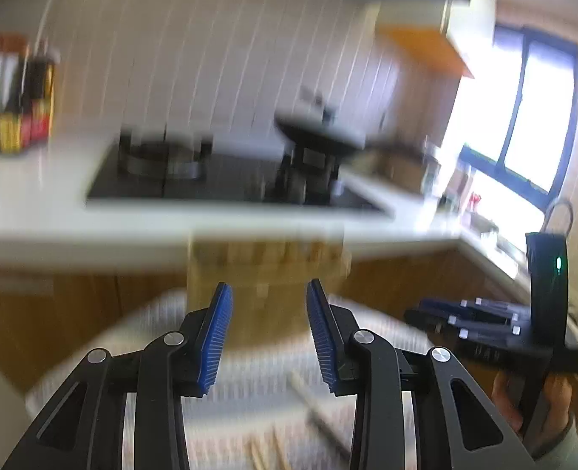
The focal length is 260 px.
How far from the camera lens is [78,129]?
568 millimetres

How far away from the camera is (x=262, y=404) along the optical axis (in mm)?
260

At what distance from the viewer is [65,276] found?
25.8 cm

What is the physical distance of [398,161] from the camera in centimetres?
109.6

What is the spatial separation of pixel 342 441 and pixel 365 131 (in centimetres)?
119.3

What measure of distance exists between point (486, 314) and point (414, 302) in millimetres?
851

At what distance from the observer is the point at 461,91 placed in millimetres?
1057

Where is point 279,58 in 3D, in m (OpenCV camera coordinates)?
(-0.023, -0.622, 0.770)

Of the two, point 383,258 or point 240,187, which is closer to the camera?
point 240,187

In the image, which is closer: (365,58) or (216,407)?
(216,407)

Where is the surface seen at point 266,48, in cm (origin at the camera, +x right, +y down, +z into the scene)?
(-6.6, -63.8, 73.1)

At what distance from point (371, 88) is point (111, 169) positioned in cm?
109.0

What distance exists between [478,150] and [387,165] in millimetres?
698

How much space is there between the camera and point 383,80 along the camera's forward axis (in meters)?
1.024

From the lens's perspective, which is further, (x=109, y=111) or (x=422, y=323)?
(x=109, y=111)

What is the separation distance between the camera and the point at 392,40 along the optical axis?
905 millimetres

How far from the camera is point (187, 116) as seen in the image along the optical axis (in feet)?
2.435
